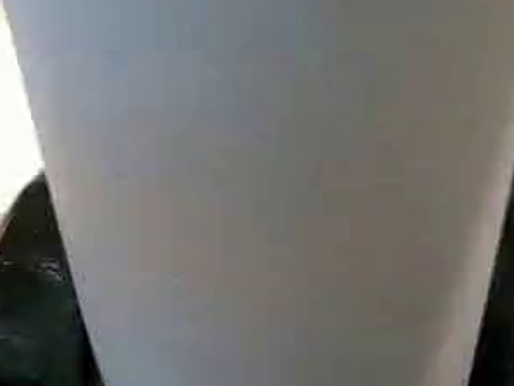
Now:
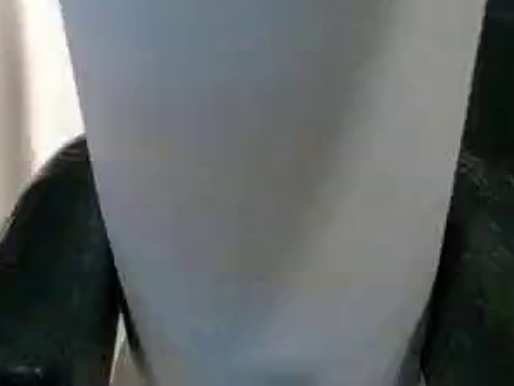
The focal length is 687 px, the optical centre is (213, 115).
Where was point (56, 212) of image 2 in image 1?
on the gripper
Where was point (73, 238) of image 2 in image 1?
on the gripper
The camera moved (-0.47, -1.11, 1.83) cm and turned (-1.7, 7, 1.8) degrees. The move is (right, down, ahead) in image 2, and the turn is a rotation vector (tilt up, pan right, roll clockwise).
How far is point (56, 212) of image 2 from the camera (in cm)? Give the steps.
In image 1: it moves with the camera, so can't triangulate
Estimated depth ≈ 7.3 cm
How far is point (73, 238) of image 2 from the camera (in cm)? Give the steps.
In image 1: it moves with the camera, so can't triangulate
Estimated depth ≈ 7.1 cm
